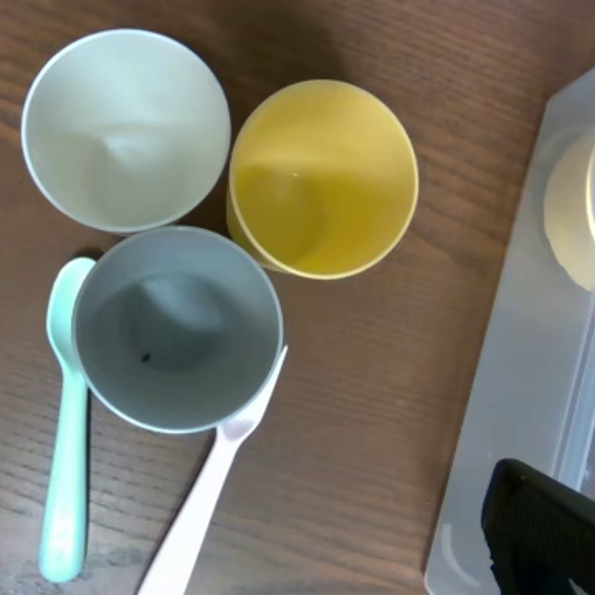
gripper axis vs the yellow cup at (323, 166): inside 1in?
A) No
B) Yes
A) No
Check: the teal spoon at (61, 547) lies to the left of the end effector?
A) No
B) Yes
B) Yes
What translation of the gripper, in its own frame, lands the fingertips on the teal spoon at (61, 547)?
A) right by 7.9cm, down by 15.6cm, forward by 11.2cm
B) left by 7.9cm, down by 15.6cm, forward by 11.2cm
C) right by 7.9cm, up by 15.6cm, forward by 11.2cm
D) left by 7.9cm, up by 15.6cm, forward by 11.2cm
B) left by 7.9cm, down by 15.6cm, forward by 11.2cm
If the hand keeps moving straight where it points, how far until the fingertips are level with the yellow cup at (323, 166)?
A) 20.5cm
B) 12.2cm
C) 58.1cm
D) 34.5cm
A) 20.5cm
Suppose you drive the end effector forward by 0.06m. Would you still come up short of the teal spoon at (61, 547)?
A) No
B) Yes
B) Yes
